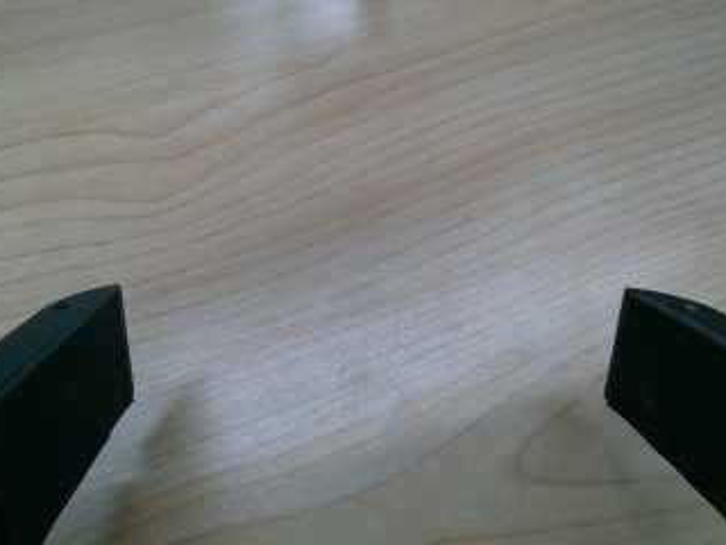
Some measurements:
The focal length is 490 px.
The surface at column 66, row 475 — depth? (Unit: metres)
About 0.068 m
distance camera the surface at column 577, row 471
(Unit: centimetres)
About 9.9 cm
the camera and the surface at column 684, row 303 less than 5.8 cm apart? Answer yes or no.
No
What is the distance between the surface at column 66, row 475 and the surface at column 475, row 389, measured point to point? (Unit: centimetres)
About 7.7 cm
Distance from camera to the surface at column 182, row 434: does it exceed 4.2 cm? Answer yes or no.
Yes
